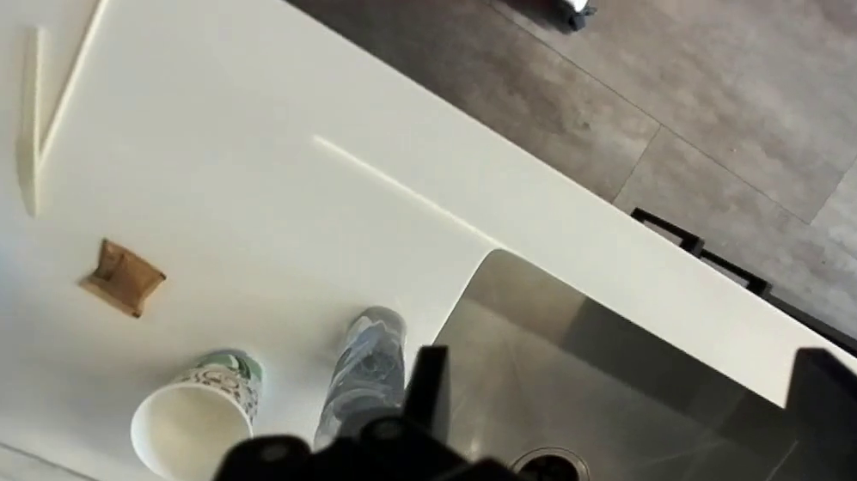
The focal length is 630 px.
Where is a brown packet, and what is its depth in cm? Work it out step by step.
Location: (123, 279)
Endpoints: (98, 264), (149, 295)
Span in pixels = sqrt((149 - 98)^2 + (295 - 264)^2) = 60 px
Real span ≈ 4.8 cm
Distance from the camera = focal length * real span / span in pixels = 630 * 4.8 / 60 = 50.4 cm
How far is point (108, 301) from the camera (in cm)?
54.7
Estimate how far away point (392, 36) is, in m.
1.32
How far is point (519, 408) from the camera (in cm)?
83.8
